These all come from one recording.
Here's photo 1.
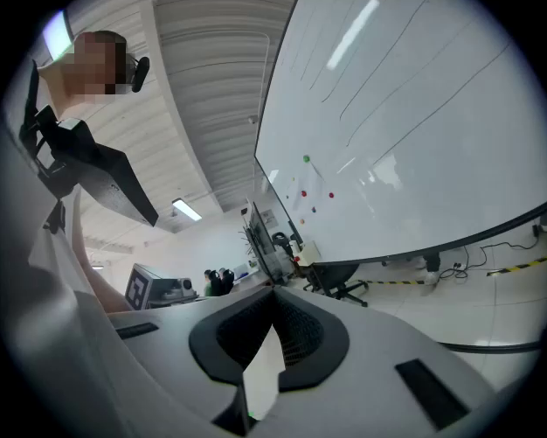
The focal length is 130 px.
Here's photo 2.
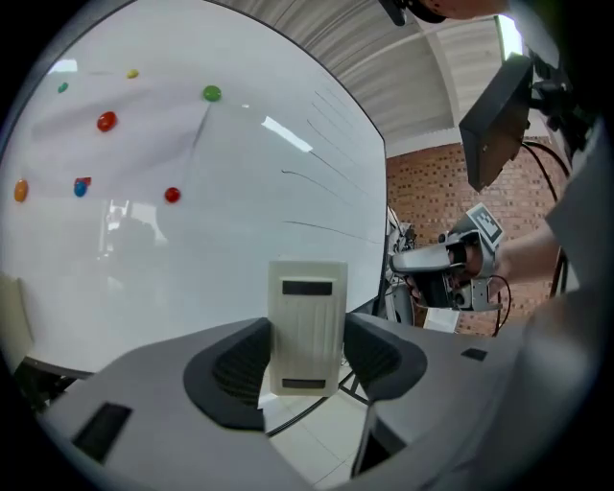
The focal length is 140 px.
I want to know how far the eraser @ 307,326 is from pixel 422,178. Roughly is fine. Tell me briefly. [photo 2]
I get 2.4 m.

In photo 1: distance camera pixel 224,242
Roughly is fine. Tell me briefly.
Maybe 3.9 m.

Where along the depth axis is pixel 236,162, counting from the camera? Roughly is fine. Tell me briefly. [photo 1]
Roughly 2.7 m from the viewpoint.

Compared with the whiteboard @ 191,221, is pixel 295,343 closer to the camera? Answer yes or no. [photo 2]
Yes

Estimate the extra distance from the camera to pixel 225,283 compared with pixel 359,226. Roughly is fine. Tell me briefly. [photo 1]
I'd say 2.2 m.

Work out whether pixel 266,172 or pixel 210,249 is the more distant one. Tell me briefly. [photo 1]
Pixel 210,249 is the more distant one.

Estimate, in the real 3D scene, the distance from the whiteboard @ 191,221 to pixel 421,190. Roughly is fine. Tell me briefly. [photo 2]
About 2.4 m apart.

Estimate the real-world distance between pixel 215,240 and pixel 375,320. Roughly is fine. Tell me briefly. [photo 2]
approx 0.2 m

